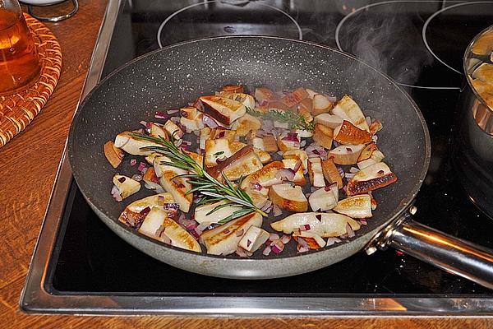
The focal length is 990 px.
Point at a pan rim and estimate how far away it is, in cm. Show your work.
Location: (279, 257)
Opposite edges: (67, 141), (430, 158)
Size in pixels = √((430 - 67)² + (158 - 141)²) = 363 px
True size ≈ 25.5 cm
Depth = focal length · true size / size in pixels = 990 · 25.5 / 363 = 69.5 cm
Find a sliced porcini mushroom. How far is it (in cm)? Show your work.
Location: (316, 224)
Opposite edges: (270, 224), (360, 224)
Size in pixels = 360 - 270 = 90 px
True size ≈ 6.6 cm
Depth = focal length · true size / size in pixels = 990 · 6.6 / 90 = 72.6 cm
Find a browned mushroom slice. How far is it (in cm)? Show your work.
Location: (237, 164)
Opposite edges: (209, 173), (258, 157)
Size in pixels = √((258 - 209)² + (173 - 157)²) = 52 px
True size ≈ 4.0 cm
Depth = focal length · true size / size in pixels = 990 · 4.0 / 52 = 76.2 cm
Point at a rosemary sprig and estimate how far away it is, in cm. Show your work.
Location: (203, 179)
Opposite edges: (132, 133), (265, 215)
Size in pixels = √((265 - 132)² + (215 - 133)²) = 156 px
True size ≈ 11.8 cm
Depth = focal length · true size / size in pixels = 990 · 11.8 / 156 = 74.9 cm
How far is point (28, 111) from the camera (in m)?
0.815
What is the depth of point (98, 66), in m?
0.870
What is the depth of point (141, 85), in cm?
84.8
